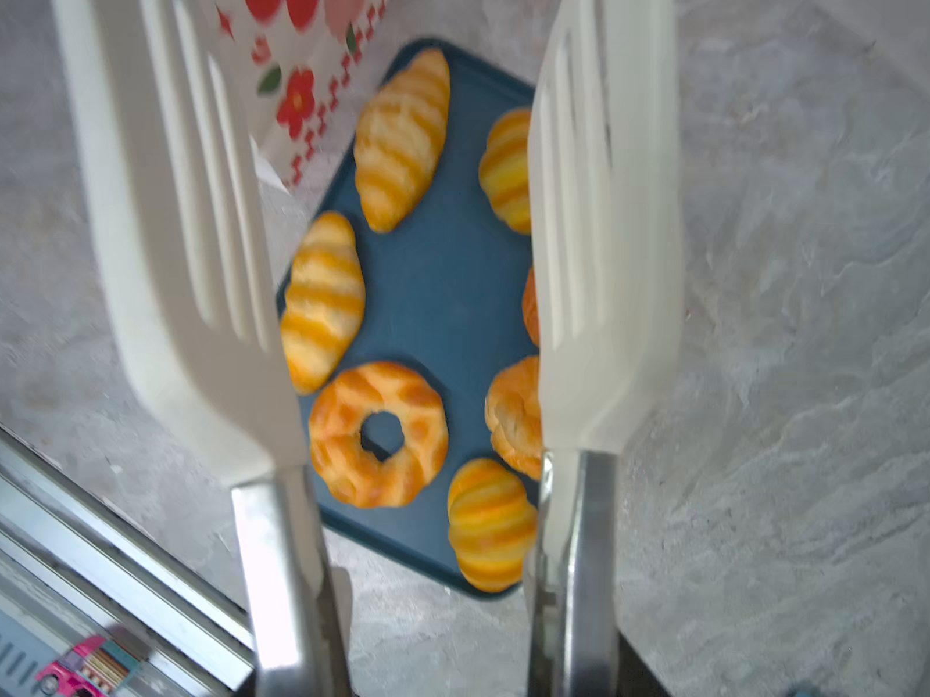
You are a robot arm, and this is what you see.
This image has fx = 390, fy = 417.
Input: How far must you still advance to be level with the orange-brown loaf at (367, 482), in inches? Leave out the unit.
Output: 6.5
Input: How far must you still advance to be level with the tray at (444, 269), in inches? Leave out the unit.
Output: 10.6
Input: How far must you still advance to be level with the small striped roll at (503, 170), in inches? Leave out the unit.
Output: 10.6
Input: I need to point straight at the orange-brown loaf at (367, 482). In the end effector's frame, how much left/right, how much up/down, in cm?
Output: 5.3 to the left, 11.0 down
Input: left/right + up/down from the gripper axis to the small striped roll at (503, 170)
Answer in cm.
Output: 5.0 to the right, 8.4 up
